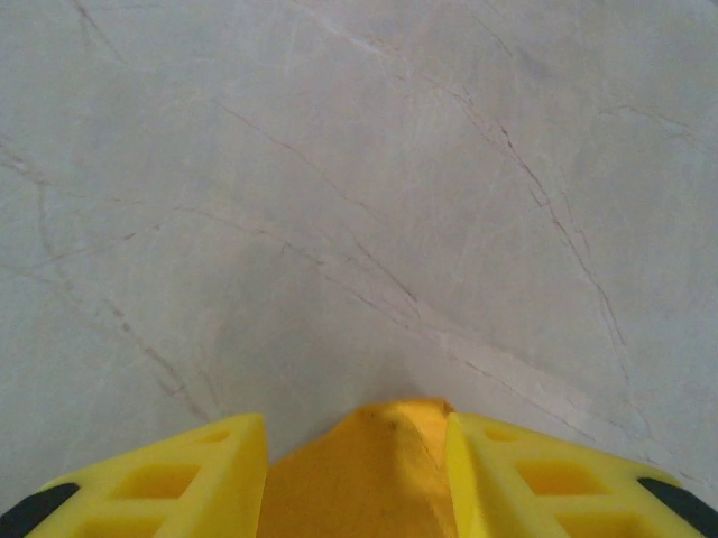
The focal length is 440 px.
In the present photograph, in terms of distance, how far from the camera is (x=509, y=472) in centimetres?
6.5

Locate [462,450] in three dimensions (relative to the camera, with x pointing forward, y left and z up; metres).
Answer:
(0.078, -0.020, -0.032)

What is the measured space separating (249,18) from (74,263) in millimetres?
77

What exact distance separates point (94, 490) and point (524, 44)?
0.489ft

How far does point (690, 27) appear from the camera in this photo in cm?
14.2

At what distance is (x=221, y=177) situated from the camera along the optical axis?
0.11 meters

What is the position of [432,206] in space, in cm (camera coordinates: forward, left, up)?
(12.3, -2.2, 1.8)

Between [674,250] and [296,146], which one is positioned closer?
[296,146]

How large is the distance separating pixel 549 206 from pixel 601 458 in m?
0.08

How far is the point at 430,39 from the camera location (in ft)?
0.41

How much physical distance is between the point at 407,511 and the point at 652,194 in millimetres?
121

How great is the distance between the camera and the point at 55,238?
0.10 m

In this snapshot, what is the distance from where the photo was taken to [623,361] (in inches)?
5.25

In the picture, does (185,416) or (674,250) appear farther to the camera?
(674,250)

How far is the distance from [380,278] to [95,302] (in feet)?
0.23

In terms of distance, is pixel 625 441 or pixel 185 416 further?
pixel 625 441

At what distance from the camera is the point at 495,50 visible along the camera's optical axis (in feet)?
0.42

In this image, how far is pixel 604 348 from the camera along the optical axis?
132mm

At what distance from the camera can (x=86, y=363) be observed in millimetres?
105

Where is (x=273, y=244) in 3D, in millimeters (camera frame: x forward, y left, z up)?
(115, 21, 7)

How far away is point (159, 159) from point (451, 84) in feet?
0.27
